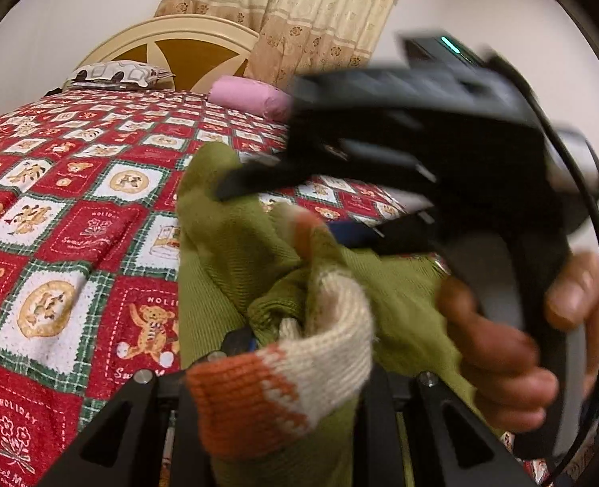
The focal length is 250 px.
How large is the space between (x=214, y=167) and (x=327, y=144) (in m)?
0.108

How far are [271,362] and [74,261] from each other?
0.170m

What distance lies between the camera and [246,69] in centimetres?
119.7

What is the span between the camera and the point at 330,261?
4.33 inches

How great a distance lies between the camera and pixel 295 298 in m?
0.111

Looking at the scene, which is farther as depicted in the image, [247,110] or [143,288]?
[247,110]

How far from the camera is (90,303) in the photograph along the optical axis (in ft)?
0.360

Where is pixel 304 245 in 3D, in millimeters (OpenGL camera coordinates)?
(3, -1, -135)

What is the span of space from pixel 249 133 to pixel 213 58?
39.68 inches

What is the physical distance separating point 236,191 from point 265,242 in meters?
0.046

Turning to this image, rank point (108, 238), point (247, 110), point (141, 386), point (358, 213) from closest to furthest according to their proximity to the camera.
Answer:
point (141, 386)
point (108, 238)
point (358, 213)
point (247, 110)

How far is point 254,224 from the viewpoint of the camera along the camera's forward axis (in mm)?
146

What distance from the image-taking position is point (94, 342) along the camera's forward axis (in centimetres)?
9.3

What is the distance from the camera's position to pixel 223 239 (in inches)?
5.58

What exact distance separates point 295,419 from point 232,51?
165.1cm

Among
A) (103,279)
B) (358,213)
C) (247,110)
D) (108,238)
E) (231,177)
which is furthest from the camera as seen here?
(247,110)

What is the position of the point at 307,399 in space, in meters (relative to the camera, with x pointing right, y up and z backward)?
(0.003, -0.046, -0.062)

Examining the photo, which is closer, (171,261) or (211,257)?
(211,257)

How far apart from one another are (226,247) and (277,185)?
0.062 m

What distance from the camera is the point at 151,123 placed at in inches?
17.28

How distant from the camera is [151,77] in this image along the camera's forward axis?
2.837 ft

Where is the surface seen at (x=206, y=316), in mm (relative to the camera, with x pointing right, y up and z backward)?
(-49, -39, -120)
